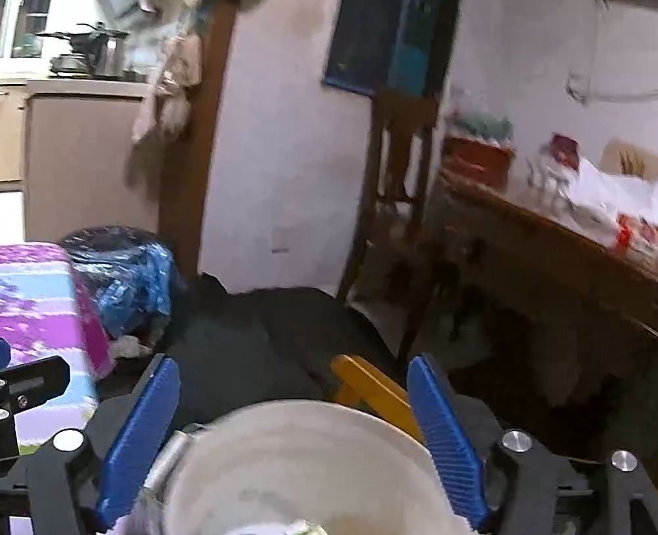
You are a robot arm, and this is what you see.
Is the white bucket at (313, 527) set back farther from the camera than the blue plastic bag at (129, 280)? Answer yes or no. no
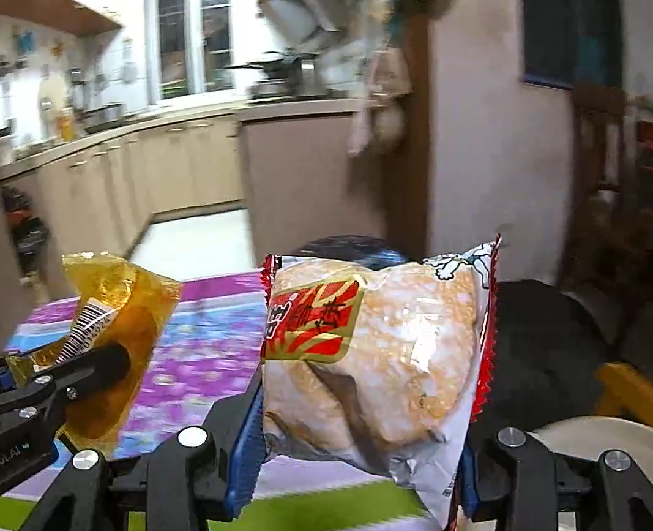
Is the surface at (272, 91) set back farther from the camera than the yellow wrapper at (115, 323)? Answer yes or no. yes
